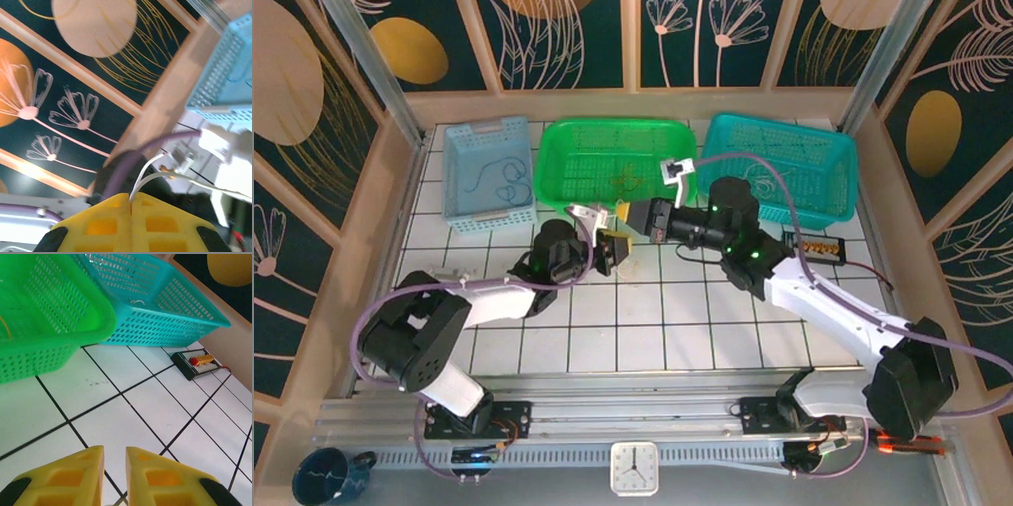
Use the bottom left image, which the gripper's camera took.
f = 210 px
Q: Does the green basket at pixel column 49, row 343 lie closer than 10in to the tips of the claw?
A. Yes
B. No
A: A
